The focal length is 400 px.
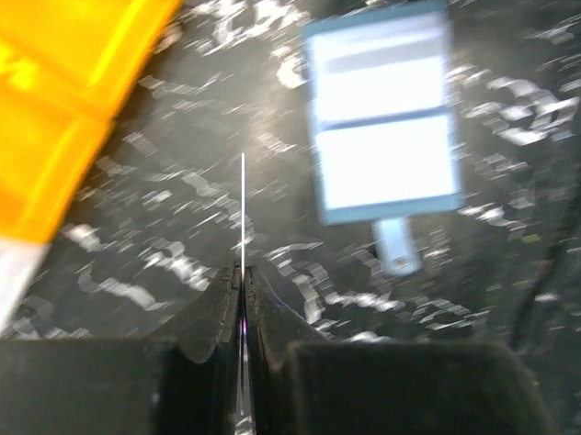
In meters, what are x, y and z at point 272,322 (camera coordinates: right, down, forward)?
(-0.004, 0.023, 0.087)

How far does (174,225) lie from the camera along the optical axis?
338 mm

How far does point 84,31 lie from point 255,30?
14.6 centimetres

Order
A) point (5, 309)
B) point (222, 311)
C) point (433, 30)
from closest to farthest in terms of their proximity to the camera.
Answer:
point (222, 311)
point (433, 30)
point (5, 309)

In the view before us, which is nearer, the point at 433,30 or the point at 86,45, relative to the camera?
the point at 433,30

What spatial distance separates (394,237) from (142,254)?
0.703 ft

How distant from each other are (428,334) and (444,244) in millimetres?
76

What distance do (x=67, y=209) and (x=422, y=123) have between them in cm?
30.8

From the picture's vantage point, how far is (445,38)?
0.295 m

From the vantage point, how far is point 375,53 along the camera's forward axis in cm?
29.7

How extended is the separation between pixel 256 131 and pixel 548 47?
0.226 meters

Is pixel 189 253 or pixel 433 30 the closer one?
pixel 433 30

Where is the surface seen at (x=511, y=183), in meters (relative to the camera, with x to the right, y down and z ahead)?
(0.170, -0.027, 0.326)

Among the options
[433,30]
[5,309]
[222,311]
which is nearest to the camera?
[222,311]

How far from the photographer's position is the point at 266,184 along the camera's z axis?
33.2 cm

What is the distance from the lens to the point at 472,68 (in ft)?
1.046

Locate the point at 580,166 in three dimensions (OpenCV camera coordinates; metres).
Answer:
(0.222, -0.039, 0.328)

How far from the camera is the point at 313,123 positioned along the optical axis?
324mm

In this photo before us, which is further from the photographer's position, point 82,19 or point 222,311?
point 82,19

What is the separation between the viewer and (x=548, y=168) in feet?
1.070

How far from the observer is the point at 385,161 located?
1.025 ft

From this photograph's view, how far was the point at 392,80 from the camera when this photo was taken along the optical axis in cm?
30.1

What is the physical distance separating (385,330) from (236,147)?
19.8 cm
